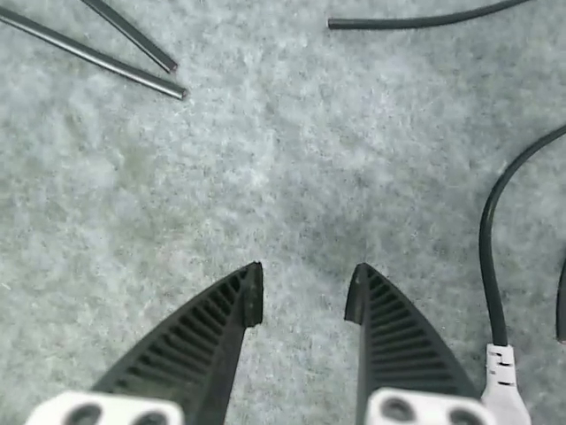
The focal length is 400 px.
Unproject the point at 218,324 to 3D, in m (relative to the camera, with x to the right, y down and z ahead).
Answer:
(-0.019, 0.028, 0.102)

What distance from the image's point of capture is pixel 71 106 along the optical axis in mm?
162

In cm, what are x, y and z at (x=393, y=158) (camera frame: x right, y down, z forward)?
(4.2, -2.3, 16.6)

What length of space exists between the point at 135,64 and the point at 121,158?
0.039m

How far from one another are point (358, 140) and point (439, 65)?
0.152ft

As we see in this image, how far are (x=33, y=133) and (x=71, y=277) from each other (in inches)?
2.37

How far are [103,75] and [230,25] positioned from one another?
0.055m

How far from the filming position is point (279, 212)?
0.537 feet

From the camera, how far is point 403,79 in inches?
6.57

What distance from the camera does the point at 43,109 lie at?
0.530 ft

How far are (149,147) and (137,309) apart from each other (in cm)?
6.6

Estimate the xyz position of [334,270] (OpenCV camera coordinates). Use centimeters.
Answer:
(1.8, 2.4, 16.4)

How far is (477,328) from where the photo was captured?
165 mm

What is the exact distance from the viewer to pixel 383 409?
0.074 m

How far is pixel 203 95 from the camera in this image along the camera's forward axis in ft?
0.539

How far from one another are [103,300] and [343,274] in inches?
3.84

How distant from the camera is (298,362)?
0.163m

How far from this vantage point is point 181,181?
0.163 metres
